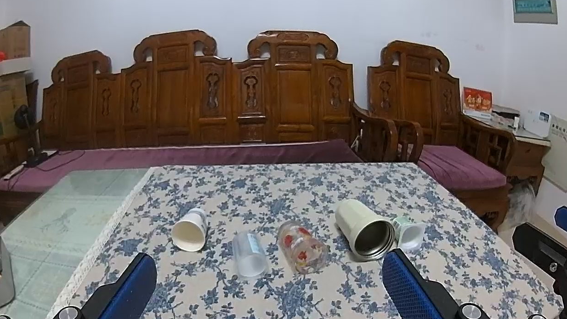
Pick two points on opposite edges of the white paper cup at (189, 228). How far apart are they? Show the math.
True size ≈ 7.3 cm
Edges: (172, 227), (208, 231)
Size in the image = sqrt((208 - 172)^2 + (231 - 227)^2) = 36 px
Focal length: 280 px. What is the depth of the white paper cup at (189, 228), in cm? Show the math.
Depth = focal length * true size / size in the image = 280 * 7.3 / 36 = 56.8 cm
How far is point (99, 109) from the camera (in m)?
1.539
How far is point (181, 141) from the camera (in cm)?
158.6
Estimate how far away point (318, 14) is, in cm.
146.8
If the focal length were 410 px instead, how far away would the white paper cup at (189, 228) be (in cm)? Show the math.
Depth = focal length * true size / size in the image = 410 * 7.3 / 36 = 83.1 cm
